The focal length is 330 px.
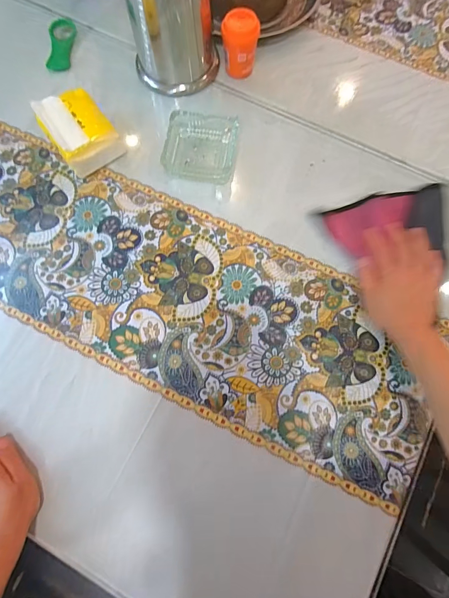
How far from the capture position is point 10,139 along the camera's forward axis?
20.73 inches

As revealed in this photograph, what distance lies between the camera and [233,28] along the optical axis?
1.652 ft

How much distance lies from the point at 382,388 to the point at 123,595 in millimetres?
390

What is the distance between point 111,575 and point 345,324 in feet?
1.35

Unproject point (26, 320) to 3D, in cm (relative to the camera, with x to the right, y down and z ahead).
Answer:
(-27.2, 3.0, 44.7)

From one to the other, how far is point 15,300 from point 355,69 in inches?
25.99

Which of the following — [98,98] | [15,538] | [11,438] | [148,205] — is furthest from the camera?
[98,98]

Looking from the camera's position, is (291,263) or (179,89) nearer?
(291,263)

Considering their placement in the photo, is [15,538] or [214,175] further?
[214,175]

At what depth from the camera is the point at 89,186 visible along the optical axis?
0.51m

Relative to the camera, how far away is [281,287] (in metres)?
0.46

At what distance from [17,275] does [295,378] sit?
417mm

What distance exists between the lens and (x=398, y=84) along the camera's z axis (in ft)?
1.84

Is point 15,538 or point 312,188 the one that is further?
point 312,188

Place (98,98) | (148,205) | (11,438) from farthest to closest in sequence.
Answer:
(98,98) → (148,205) → (11,438)

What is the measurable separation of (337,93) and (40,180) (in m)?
0.51

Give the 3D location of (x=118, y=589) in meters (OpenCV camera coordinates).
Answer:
(-0.118, 0.324, 0.362)

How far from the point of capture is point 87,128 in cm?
46.9

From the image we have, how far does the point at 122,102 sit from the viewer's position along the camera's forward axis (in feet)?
1.82

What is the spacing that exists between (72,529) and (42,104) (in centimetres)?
56.4

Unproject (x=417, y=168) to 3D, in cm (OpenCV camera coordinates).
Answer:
(30.7, -20.8, 51.7)

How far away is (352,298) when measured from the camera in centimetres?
45.8

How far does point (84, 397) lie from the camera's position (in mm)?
424
